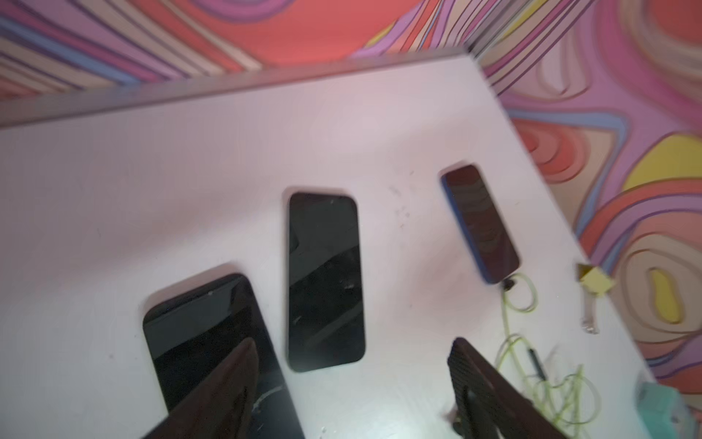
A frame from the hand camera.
Only counting the approach direction, the phone @ (483, 229) is forward of the fingertip plane by 222 mm.
Measured against the claw, the phone @ (483, 229) lies right.
